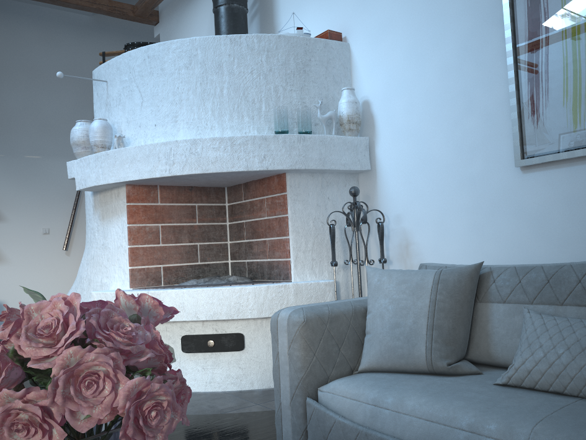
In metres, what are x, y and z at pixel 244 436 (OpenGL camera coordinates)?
(-0.23, -1.02, -2.58)

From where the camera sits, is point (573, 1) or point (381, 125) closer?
point (573, 1)

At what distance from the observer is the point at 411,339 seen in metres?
2.18

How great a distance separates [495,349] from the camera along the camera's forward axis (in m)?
2.17

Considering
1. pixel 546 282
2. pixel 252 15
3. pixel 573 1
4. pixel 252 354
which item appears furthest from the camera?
pixel 252 15

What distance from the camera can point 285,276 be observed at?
3.61 meters

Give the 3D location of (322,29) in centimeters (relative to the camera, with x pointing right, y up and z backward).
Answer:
(22, 144, -416)

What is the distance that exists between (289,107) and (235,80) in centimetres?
39

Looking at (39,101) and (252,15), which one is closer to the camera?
(252,15)

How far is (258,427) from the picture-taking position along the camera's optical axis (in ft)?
8.89

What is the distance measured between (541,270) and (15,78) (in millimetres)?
6946

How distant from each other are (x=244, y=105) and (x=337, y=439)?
2268 mm

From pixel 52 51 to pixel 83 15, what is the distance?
70 centimetres

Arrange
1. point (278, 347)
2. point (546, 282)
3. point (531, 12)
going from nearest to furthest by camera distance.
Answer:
1. point (546, 282)
2. point (278, 347)
3. point (531, 12)

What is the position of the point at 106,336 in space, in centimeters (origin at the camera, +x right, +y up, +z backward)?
(-19, -12, -56)

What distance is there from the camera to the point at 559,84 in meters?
2.64

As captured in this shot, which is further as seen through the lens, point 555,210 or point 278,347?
point 555,210

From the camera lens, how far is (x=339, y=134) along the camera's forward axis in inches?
149

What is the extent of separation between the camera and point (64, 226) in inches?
285

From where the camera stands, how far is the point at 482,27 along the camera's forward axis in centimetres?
303

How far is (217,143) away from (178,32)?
2856mm

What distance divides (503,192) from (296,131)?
140 centimetres

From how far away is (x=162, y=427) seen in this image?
0.54 metres
